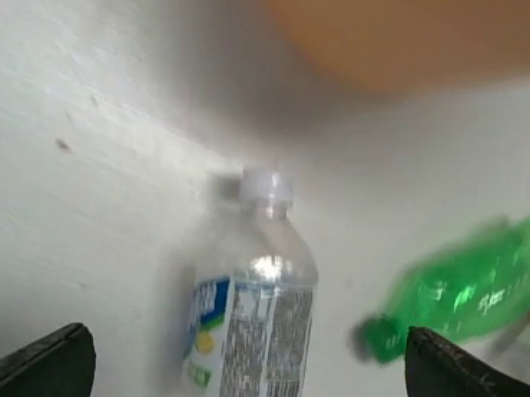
Suppose the gripper extends 40 cm forward. Do the fingertips end up short of the point level with the white cap at (259, 184)? Write 1 for yes and 0 for no.
0
OK, so which way does the green bottle at (486, 283) need to be slid to line up with the gripper, left or right in this view?
left
Which way, up or down in the image, would the white cap at (259, 184) have to slide to end up at the green bottle at (486, 283)?
down
Toward the white cap at (259, 184): must the green bottle at (486, 283) shift left or right in the frame?
left
